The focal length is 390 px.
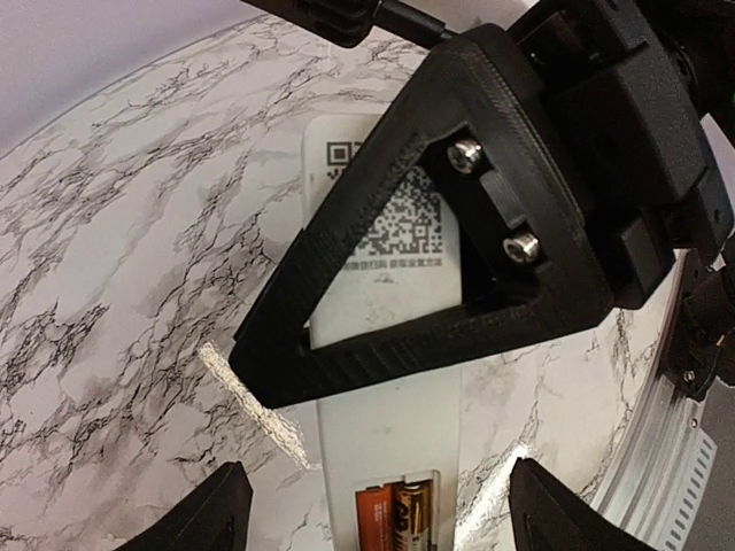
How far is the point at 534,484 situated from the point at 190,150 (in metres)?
0.396

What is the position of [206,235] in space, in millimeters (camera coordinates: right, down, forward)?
(-141, -40, 303)

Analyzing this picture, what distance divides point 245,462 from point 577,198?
0.788ft

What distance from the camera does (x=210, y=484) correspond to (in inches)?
3.06

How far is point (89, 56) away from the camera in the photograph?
366 mm

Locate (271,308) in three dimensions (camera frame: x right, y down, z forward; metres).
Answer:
(-0.020, 0.005, 0.075)

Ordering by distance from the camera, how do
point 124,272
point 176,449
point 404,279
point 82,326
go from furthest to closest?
point 124,272
point 82,326
point 176,449
point 404,279

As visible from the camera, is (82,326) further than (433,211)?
Yes

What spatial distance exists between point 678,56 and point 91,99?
0.587 m

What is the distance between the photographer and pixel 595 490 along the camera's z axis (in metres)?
0.238

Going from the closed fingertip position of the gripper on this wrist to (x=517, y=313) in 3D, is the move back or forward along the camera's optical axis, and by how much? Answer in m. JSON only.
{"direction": "back", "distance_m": 0.019}

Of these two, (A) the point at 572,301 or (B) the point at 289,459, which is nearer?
(A) the point at 572,301

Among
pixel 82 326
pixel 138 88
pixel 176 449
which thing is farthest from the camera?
pixel 138 88

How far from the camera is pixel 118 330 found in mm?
253

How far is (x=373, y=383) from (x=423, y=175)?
4.6 centimetres

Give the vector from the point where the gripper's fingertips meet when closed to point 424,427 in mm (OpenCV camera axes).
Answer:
(11, -18, -3)

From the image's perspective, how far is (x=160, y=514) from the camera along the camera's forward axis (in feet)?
0.646

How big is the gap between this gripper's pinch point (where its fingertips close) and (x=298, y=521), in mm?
161

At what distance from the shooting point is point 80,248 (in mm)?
280

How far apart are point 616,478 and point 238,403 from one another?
29.7 cm

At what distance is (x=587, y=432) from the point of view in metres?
0.261

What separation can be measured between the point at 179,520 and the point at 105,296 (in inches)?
10.73

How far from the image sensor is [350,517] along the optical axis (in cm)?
9.0

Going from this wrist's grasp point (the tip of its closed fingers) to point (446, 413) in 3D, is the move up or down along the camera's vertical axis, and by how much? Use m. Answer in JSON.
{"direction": "up", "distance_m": 0.021}

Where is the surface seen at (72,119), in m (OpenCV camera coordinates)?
(-0.384, -0.208, 0.360)

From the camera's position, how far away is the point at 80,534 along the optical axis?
17.6cm
